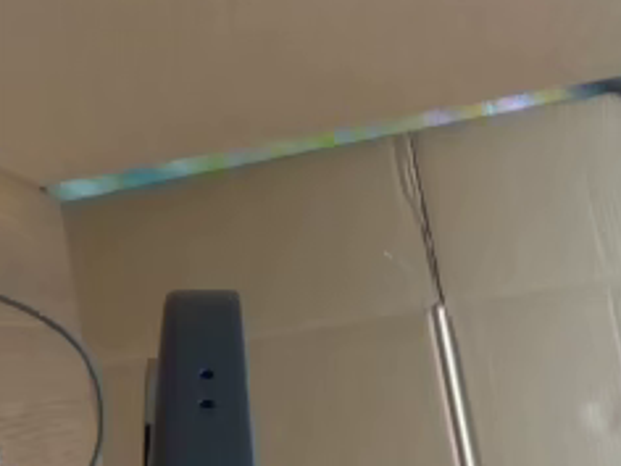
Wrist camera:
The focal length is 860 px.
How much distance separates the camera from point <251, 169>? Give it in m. 1.069 meters
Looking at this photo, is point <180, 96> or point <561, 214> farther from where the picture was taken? Point <561, 214>
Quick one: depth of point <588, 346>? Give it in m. 1.016 meters
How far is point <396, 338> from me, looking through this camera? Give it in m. 1.032 meters
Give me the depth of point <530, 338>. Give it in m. 1.022 meters
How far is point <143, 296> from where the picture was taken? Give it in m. 1.061 meters
